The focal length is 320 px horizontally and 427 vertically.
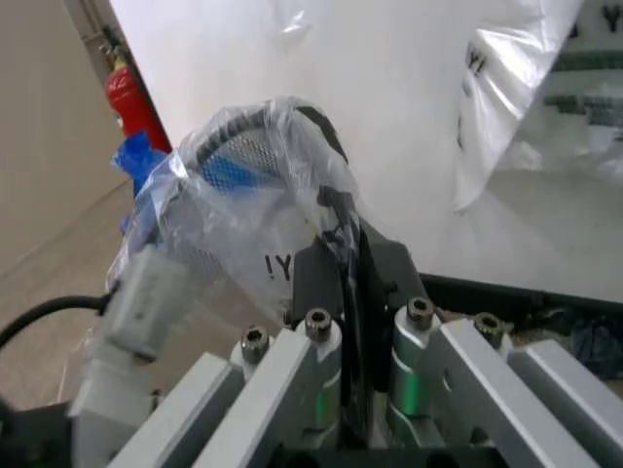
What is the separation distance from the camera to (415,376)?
0.285 feet

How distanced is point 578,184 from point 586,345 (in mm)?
163

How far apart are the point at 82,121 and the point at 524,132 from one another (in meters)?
2.401

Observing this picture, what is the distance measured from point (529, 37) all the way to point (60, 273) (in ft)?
5.914

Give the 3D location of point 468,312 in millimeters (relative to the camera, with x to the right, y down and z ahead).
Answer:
(259, 90, 504)

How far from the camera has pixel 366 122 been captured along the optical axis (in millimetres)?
467

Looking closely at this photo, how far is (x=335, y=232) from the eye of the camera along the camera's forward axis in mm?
115

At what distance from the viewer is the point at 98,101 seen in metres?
2.076

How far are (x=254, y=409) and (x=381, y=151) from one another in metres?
0.447

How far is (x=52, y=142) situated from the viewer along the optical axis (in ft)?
6.214

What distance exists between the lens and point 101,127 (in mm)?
2101

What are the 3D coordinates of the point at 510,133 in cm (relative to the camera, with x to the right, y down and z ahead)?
(19.4, -7.4, 29.8)

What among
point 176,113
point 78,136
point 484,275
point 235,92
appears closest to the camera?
point 484,275

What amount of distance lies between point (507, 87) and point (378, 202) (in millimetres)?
243

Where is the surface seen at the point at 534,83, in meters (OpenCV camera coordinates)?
(0.200, -0.101, 0.274)

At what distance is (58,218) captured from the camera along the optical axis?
193.7 cm

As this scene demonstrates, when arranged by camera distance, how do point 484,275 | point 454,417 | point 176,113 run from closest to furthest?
1. point 454,417
2. point 484,275
3. point 176,113

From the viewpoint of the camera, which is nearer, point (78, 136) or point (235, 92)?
point (235, 92)

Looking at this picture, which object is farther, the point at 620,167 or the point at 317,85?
the point at 317,85

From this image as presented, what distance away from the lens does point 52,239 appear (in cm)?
187.7

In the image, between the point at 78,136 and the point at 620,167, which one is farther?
the point at 78,136

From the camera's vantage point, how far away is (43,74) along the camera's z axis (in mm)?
1844

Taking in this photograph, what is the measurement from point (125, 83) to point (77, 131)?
1.545 m
